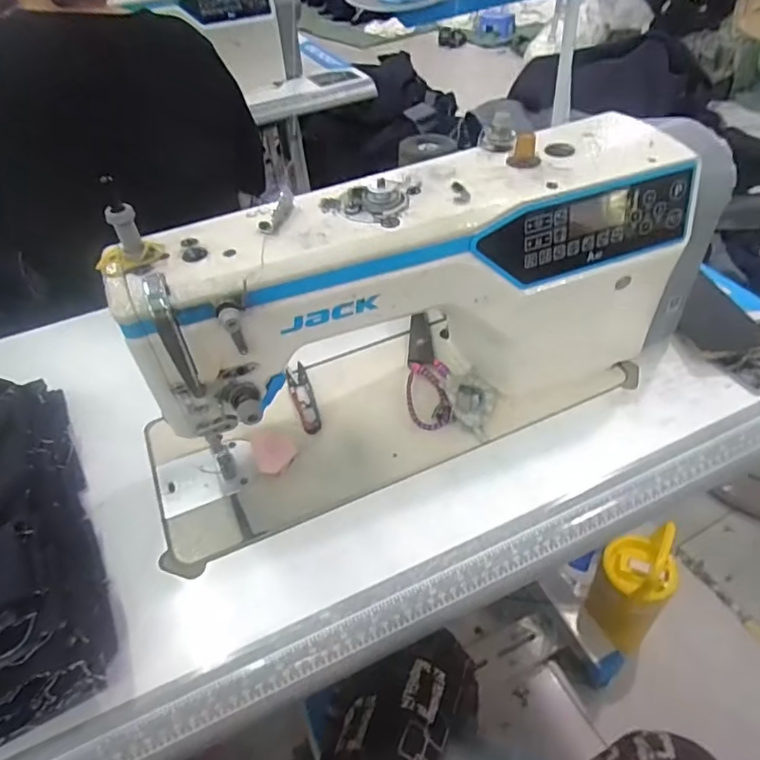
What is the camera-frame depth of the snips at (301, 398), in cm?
58.3
